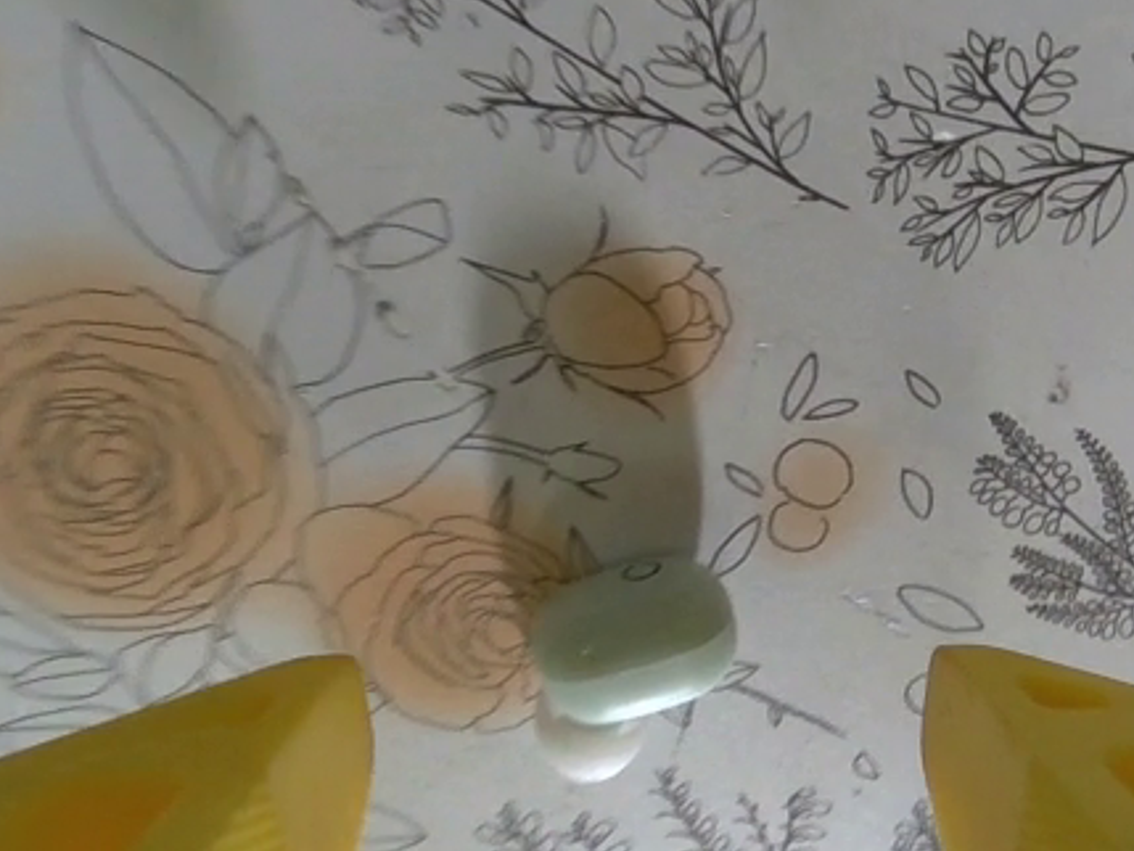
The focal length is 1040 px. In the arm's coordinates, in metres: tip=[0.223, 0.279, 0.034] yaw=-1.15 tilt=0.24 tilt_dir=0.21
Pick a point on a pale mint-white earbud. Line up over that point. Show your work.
Pale mint-white earbud: at (633, 640)
Where the gripper would land: (641, 635)
Error right in the picture ≈ 0.000 m
Error up in the picture ≈ -0.001 m
Picture right, in the arm's axes = (cos(yaw), sin(yaw)) = (cos(-1.15), sin(-1.15)) = (0.408, -0.913)
Picture up, in the arm's axes = (-sin(yaw), cos(yaw)) = (0.913, 0.408)
Move = error right · picture right + error up · picture up = 0.000 · (0.408, -0.913) + (-0.001) · (0.913, 0.408) = (-0.001, 0.000) m
Target = tip + move = (0.223, 0.279) + (-0.001, 0.000) = (0.222, 0.279) m
Length of the move = √((-0.001)² + 0.000²) = 0.001 m
Lined up to begin with (within 0.02 m)? 0.001 < 0.02, so yes
